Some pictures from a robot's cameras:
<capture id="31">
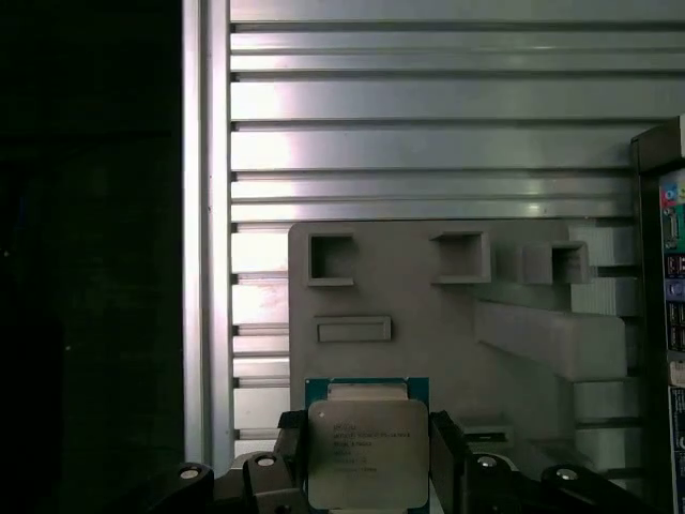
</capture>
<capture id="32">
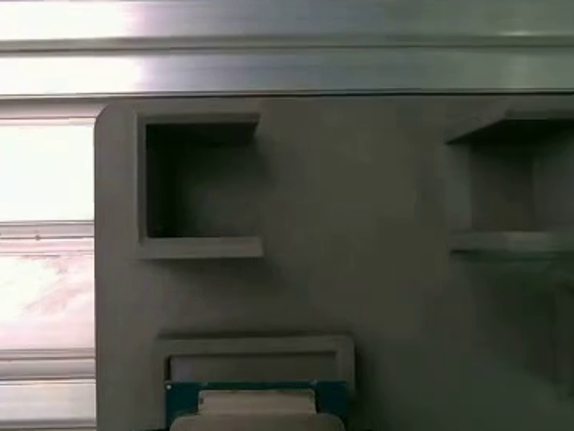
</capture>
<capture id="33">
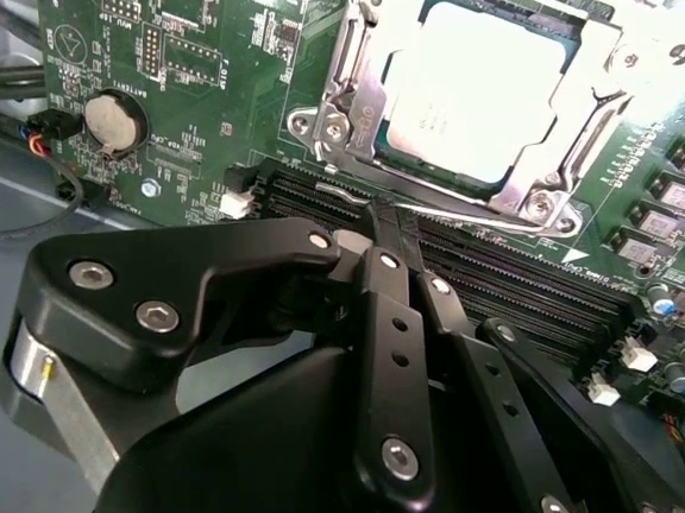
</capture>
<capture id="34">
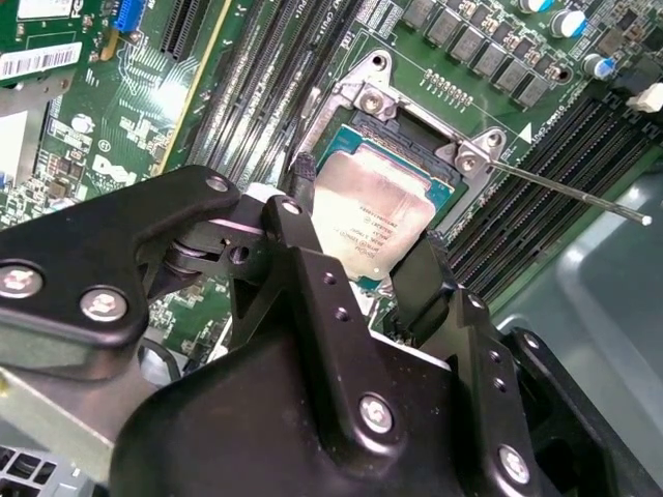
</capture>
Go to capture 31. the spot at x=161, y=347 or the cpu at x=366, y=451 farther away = spot at x=161, y=347
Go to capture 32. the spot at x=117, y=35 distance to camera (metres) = 0.193
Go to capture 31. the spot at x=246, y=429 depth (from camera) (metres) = 0.327
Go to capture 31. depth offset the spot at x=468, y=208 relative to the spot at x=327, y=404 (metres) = 0.188
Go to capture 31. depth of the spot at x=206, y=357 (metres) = 0.327
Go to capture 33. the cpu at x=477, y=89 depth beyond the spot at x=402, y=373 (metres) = 0.053
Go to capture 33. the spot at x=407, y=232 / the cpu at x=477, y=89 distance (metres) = 0.045
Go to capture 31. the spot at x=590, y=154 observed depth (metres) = 0.339
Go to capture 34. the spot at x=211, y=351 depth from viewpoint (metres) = 0.234
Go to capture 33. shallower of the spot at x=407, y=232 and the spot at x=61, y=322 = spot at x=61, y=322
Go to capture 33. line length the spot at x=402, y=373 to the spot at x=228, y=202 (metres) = 0.102
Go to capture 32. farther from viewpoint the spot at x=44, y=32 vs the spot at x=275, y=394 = spot at x=44, y=32
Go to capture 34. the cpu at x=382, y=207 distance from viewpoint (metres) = 0.142
